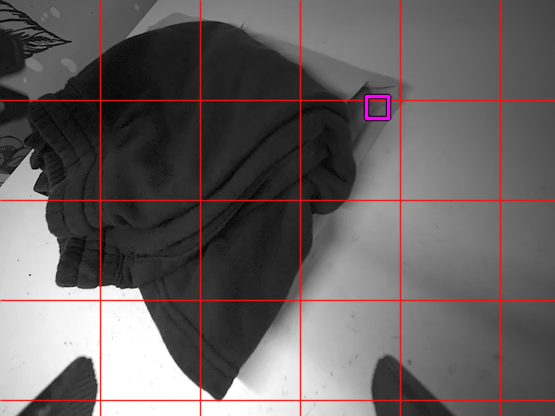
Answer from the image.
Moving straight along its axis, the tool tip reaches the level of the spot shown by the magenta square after 20.3 cm.
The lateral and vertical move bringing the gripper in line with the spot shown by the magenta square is 11.9 cm to the right and 2.1 cm up.
